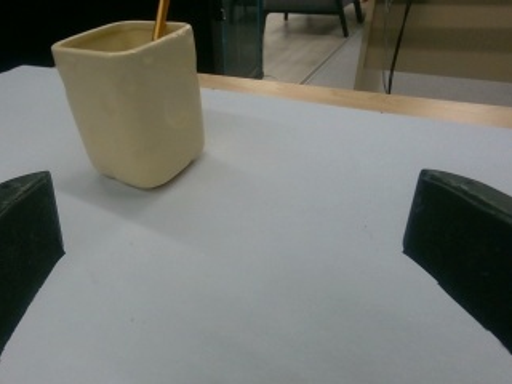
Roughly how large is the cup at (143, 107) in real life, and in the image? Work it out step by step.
True size ~ 13.9 cm
Edge pixels: (115, 23), (168, 180)
Size in pixels = sqrt((168 - 115)**2 + (180 - 23)**2) = 166 px
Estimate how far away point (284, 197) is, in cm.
26.3
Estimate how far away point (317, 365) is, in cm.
16.1
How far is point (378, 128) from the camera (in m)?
0.33
